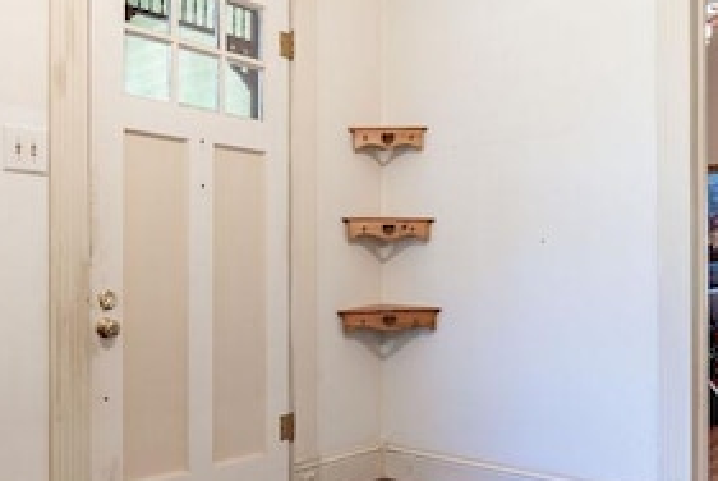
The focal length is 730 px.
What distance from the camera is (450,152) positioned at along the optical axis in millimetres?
3200

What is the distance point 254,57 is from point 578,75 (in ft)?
4.06

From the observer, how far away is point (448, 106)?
322 centimetres

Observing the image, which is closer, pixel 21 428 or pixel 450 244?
pixel 21 428

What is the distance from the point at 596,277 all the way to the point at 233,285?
1352 millimetres

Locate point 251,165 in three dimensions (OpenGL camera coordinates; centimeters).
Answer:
(-43, 29, -283)

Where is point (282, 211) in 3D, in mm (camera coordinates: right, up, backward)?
(-321, 114, -2924)

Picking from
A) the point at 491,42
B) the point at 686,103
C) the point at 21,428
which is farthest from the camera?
the point at 491,42

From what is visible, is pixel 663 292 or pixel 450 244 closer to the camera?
pixel 663 292

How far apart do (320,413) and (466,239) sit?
3.15ft

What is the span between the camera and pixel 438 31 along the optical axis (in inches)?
129

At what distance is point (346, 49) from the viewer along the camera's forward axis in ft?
10.7

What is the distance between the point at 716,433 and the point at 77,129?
12.8ft

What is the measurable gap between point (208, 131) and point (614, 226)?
1520 millimetres

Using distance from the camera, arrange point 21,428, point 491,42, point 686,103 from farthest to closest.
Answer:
point 491,42
point 686,103
point 21,428

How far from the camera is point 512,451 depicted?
2940 mm

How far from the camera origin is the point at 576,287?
2820mm

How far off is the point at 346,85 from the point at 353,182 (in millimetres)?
428

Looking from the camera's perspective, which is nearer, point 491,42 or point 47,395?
point 47,395

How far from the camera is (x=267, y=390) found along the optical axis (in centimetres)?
282

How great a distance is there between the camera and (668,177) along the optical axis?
261 centimetres

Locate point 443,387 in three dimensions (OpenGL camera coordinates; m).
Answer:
(0.35, -0.64, -3.16)

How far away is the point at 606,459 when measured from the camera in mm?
2703
